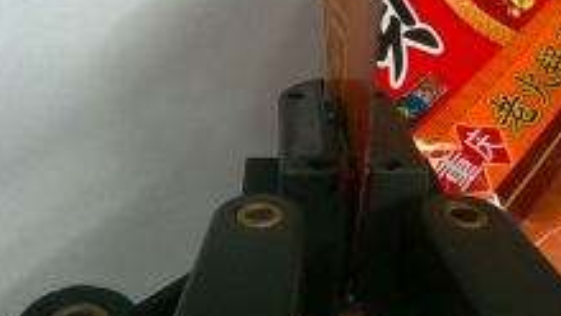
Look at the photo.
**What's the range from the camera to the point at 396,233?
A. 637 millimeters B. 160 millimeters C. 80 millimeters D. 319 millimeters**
C.

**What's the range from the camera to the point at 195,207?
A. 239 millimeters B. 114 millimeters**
B.

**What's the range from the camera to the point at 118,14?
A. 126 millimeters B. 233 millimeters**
A.

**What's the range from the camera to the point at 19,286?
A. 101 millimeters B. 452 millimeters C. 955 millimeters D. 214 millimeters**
A.

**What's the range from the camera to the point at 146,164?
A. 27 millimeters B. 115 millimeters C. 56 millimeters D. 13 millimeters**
B.

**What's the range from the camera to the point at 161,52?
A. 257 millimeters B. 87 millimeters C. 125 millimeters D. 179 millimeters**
C.

